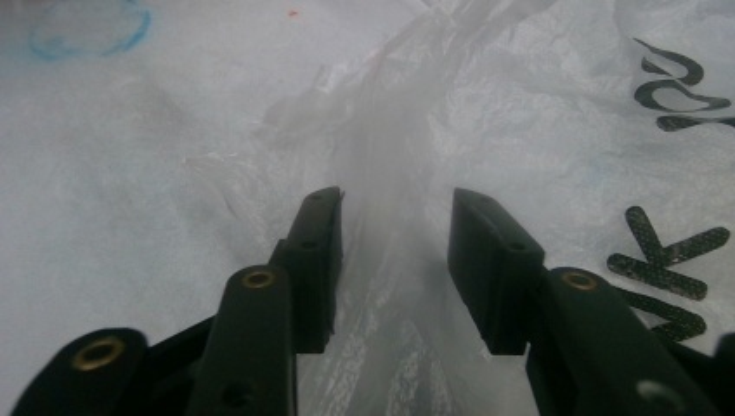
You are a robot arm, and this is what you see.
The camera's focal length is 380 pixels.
- Depth-wise, which is further back, pixel (172, 51) or pixel (305, 316)? Tell me briefly.
- Ranking pixel (172, 51) and pixel (305, 316) by depth, the farther comes out as pixel (172, 51).
- Say whether pixel (181, 196) is located less than 6.7 centimeters from the camera that shot this.
- no
- Is the camera more than 30 centimeters away from pixel (666, 75)?
- no
- Please estimate how far pixel (181, 196) lies from pixel (305, 316). Tell me briefly.
- The direct distance between pixel (181, 196) and pixel (305, 316) works out to 7.5 centimeters.
